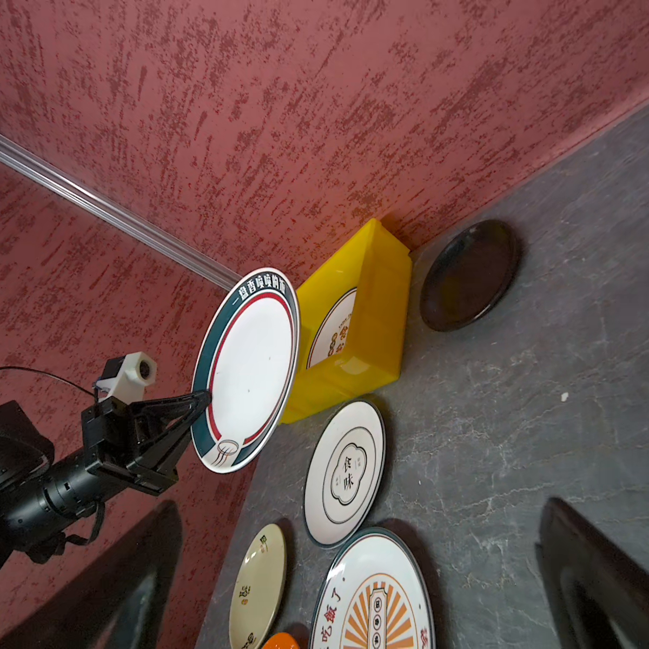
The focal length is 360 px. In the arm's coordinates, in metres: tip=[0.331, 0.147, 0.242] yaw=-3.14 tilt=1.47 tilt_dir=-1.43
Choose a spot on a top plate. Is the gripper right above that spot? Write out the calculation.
Top plate: at (250, 345)
Spot straight below the gripper: right of the image
Gap right in the image ≈ -0.177 m
Gap up in the image ≈ 0.233 m
Image right, in the arm's axes = (cos(yaw), sin(yaw)) = (cos(-3.14), sin(-3.14)) = (-1.000, -0.002)
Image up, in the arm's axes = (-sin(yaw), cos(yaw)) = (0.002, -1.000)
Move = gap right * image right + gap up * image up = -0.177 * (-1.000, -0.002) + 0.233 * (0.002, -1.000) = (0.177, -0.233) m
New position = tip + move = (0.331, 0.147) + (0.177, -0.233) = (0.508, -0.086) m
Distance to move = sqrt(0.177^2 + (-0.233)^2) = 0.293 m
Lined up (within 0.02 m)? 0.293 >= 0.02, so no
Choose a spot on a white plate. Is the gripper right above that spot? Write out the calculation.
White plate: at (373, 602)
Spot straight below the gripper: right of the image
Gap right in the image ≈ -0.251 m
Gap up in the image ≈ 0.086 m
Image right, in the arm's axes = (cos(yaw), sin(yaw)) = (cos(-3.14), sin(-3.14)) = (-1.000, -0.002)
Image up, in the arm's axes = (-sin(yaw), cos(yaw)) = (0.002, -1.000)
Move = gap right * image right + gap up * image up = -0.251 * (-1.000, -0.002) + 0.086 * (0.002, -1.000) = (0.251, -0.085) m
New position = tip + move = (0.331, 0.147) + (0.251, -0.085) = (0.582, 0.062) m
Distance to move = sqrt(0.251^2 + (-0.085)^2) = 0.265 m
Lined up (within 0.02 m)? 0.265 >= 0.02, so no
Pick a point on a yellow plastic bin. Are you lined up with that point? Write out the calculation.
Yellow plastic bin: at (351, 363)
Spot straight below the gripper: right of the image
Gap right in the image ≈ -0.186 m
Gap up in the image ≈ 0.302 m
Image right, in the arm's axes = (cos(yaw), sin(yaw)) = (cos(-3.14), sin(-3.14)) = (-1.000, -0.002)
Image up, in the arm's axes = (-sin(yaw), cos(yaw)) = (0.002, -1.000)
Move = gap right * image right + gap up * image up = -0.186 * (-1.000, -0.002) + 0.302 * (0.002, -1.000) = (0.187, -0.302) m
New position = tip + move = (0.331, 0.147) + (0.187, -0.302) = (0.518, -0.155) m
Distance to move = sqrt(0.187^2 + (-0.302)^2) = 0.355 m
Lined up (within 0.02 m)? 0.355 >= 0.02, so no
